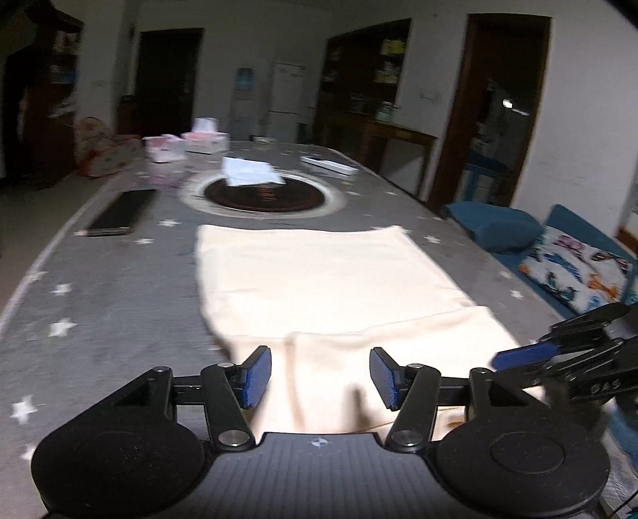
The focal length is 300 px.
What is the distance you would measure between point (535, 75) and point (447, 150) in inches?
70.00

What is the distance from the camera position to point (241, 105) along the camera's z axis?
404.9 centimetres

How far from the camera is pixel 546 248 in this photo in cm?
123.0

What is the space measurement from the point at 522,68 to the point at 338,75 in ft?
8.980

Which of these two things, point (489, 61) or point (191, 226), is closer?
point (191, 226)

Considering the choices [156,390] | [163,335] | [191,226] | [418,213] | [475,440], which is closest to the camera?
[475,440]

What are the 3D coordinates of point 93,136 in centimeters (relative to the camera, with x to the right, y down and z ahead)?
(-294.8, -186.2, 263.5)

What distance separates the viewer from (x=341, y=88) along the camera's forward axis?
3788 mm

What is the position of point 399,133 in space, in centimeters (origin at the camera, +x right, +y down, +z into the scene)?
(64.9, -121.2, 216.2)

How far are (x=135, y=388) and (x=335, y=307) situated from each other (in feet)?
0.680

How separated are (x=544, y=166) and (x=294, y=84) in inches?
149.02

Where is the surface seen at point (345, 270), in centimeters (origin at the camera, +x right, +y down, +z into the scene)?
(2.7, -1.1, 32.9)

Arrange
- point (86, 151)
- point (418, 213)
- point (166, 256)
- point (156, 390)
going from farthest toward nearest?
1. point (86, 151)
2. point (418, 213)
3. point (166, 256)
4. point (156, 390)

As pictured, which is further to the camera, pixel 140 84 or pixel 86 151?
pixel 140 84

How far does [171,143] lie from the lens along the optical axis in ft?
2.098

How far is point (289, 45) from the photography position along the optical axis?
144.45 inches

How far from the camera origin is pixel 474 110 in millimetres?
2057

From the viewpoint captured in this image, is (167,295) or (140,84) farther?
(140,84)

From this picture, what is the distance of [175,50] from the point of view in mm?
3088

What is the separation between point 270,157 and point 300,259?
584 mm

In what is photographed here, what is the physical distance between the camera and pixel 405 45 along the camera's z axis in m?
2.370

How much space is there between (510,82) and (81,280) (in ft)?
14.172

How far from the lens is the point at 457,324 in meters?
0.261
